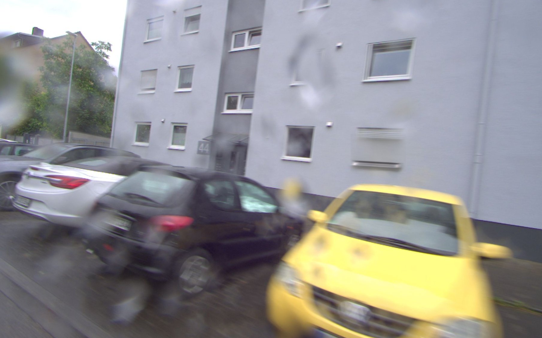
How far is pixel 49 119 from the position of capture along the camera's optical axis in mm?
21210

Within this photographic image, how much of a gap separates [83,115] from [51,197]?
18822 millimetres

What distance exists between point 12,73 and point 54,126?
33.7ft

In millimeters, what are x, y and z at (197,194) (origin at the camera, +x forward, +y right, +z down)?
(3384, -841, 282)

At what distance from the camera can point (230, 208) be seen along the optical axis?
3997 mm

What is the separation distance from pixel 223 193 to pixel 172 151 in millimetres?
11288

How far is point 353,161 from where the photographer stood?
992 cm

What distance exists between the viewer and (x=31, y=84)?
2478 centimetres

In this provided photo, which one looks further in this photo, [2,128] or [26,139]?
[2,128]

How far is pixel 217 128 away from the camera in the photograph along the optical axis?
13.5 m

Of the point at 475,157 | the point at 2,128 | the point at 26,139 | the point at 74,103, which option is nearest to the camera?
the point at 475,157

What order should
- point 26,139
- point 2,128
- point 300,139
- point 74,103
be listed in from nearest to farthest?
point 300,139 → point 74,103 → point 26,139 → point 2,128

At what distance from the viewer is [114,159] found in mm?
5275

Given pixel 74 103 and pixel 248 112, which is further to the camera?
pixel 74 103

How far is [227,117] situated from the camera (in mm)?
13315

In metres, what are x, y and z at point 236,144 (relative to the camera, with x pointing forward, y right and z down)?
(12.88, -1.49, -1.02)

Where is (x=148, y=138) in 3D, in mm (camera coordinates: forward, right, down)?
(15928, -6612, -1579)

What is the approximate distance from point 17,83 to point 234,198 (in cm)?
3042

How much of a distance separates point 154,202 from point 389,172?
7.93 metres

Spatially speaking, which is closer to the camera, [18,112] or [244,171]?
[244,171]

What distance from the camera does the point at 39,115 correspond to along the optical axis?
25017mm

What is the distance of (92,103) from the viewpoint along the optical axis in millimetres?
20937

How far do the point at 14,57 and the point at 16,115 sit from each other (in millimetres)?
6180
